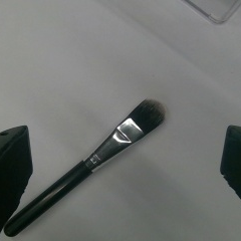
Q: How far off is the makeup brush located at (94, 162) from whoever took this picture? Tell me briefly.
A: Looks like 15.3 centimetres.
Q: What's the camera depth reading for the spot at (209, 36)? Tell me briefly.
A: I'd say 17.5 centimetres.
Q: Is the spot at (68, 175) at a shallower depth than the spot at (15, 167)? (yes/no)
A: no
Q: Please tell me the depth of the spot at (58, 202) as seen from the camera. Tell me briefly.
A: Roughly 15.6 centimetres.
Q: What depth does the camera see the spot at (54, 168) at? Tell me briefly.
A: It's roughly 15.9 centimetres from the lens.
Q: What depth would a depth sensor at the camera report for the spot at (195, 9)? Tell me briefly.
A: I'd estimate 17.7 centimetres.
